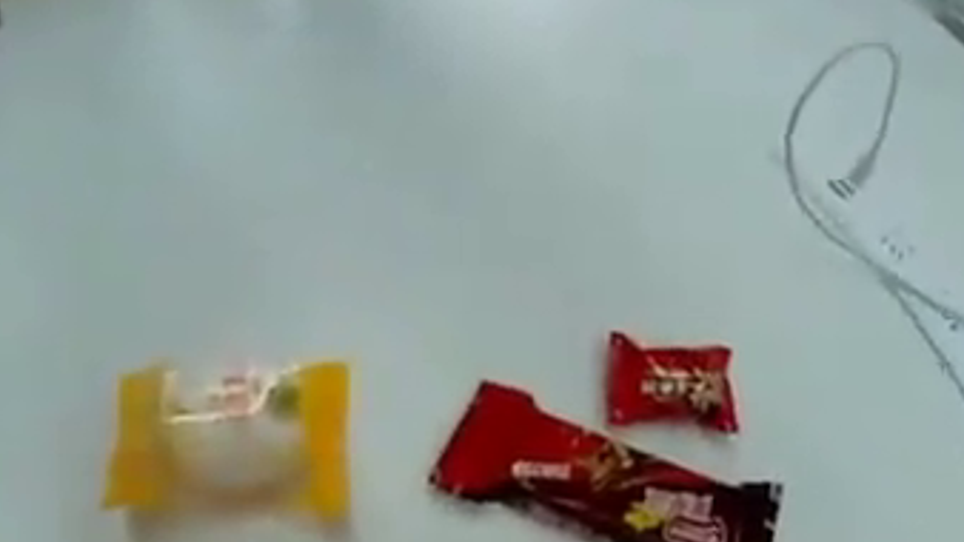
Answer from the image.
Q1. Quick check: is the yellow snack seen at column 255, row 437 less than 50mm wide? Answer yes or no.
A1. yes

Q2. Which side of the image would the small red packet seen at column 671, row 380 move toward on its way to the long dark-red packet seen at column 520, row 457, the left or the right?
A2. left

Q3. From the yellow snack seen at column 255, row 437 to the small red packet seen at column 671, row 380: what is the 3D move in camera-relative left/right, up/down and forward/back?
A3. 120mm to the right; 13mm up; 17mm forward

